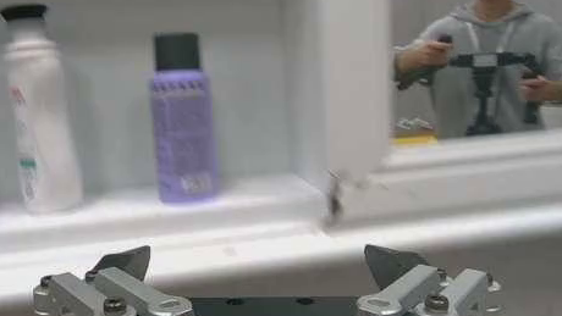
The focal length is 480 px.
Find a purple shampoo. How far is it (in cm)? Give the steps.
Position in the image: (181, 121)
Edge pixels: (175, 33), (189, 202)
Size in the image = √((189 - 175)² + (202 - 33)²) = 170 px
Actual size ≈ 11.7 cm
Depth = focal length × actual size / size in the image = 480 × 11.7 / 170 = 33.0 cm
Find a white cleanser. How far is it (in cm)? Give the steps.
Position in the image: (38, 109)
Edge pixels: (25, 4), (55, 211)
Size in the image = √((55 - 25)² + (211 - 4)²) = 209 px
Actual size ≈ 14.0 cm
Depth = focal length × actual size / size in the image = 480 × 14.0 / 209 = 32.2 cm
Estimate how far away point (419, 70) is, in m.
0.36
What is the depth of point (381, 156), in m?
0.32
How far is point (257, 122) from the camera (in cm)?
41.1
